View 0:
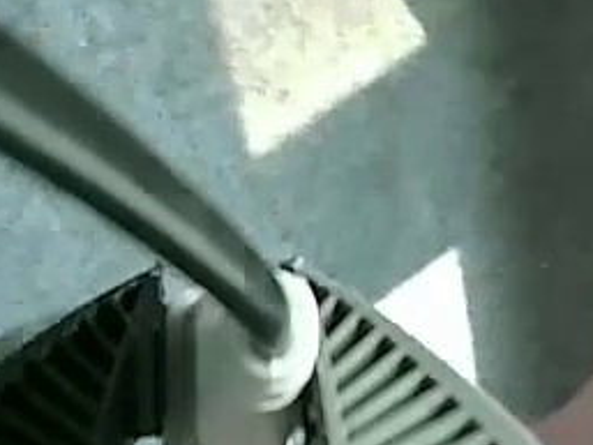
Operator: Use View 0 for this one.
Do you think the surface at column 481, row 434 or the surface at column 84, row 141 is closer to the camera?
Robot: Comparing the surface at column 481, row 434 with the surface at column 84, row 141, the nearer to the camera is the surface at column 84, row 141.
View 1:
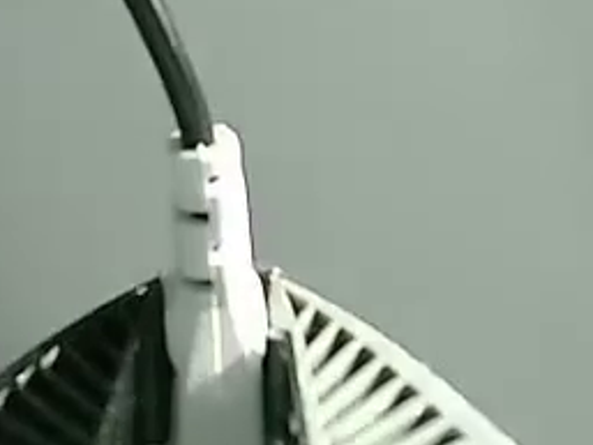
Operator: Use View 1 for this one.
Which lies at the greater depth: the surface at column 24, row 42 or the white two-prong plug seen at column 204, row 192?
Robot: Of the surface at column 24, row 42 and the white two-prong plug seen at column 204, row 192, the one with the larger depth is the surface at column 24, row 42.
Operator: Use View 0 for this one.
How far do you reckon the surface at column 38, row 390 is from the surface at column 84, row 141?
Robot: Between the surface at column 38, row 390 and the surface at column 84, row 141, the distance is 0.046 m.
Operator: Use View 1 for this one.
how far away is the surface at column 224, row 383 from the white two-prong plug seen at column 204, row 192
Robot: Going straight from the white two-prong plug seen at column 204, row 192 to the surface at column 224, row 383 covers 0.023 m.
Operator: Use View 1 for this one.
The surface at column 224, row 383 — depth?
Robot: Looking through the camera, the surface at column 224, row 383 is about 0.122 m away.
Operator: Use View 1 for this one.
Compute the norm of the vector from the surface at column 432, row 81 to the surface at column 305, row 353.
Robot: Going straight from the surface at column 432, row 81 to the surface at column 305, row 353 covers 0.219 m.
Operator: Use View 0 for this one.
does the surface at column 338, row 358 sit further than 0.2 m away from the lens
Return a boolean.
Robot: false
